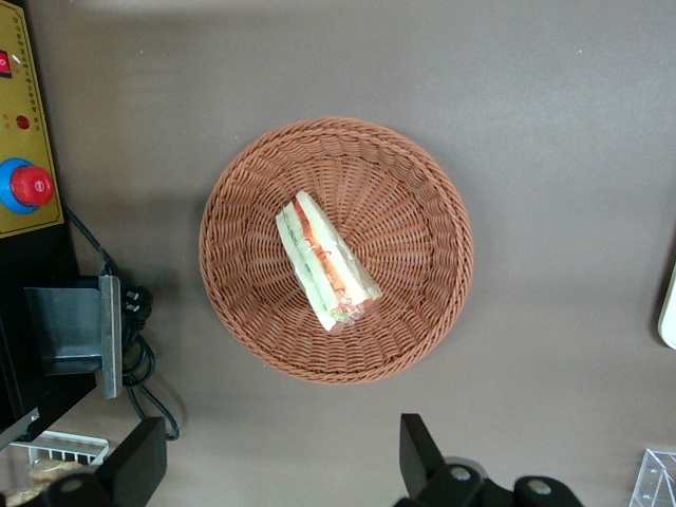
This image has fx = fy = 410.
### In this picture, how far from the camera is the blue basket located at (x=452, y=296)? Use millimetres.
I can't find the blue basket in this picture.

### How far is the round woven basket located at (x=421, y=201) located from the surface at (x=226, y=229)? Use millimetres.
Looks like 220 millimetres.

